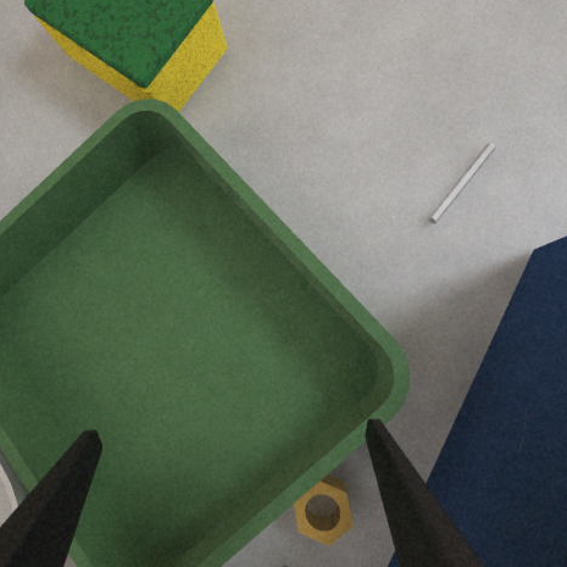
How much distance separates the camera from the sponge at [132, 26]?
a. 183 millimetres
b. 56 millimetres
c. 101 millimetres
a.
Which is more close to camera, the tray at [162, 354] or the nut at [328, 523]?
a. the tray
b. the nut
b.
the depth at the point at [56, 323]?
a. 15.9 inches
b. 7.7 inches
b.
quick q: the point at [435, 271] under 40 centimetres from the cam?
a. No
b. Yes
b.
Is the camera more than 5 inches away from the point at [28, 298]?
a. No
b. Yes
b.
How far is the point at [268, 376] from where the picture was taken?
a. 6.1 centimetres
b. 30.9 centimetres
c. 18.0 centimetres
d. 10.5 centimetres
c.
